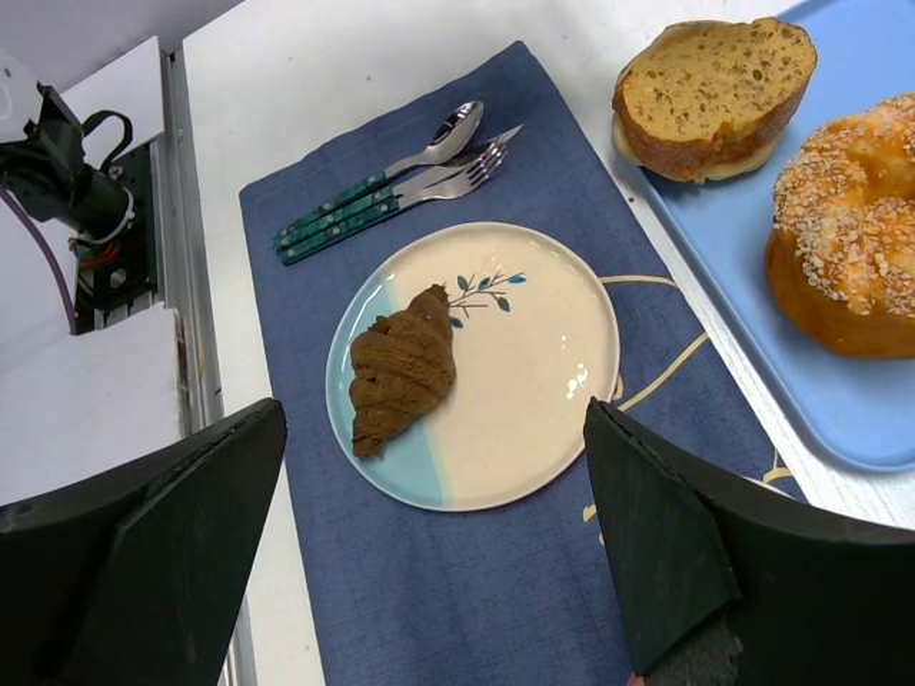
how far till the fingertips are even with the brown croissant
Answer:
14 cm
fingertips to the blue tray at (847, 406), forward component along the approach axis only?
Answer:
9 cm
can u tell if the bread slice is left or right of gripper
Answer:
Right
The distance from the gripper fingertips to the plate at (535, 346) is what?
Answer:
23 cm
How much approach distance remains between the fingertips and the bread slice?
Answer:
25 cm
